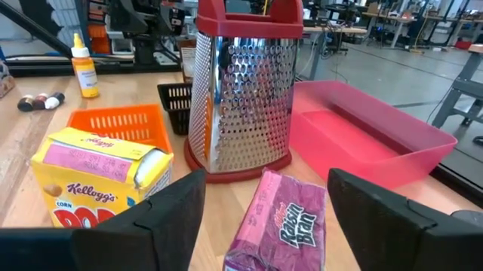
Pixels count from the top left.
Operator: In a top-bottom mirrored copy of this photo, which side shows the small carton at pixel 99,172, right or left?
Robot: left
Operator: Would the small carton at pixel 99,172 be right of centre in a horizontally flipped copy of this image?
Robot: yes
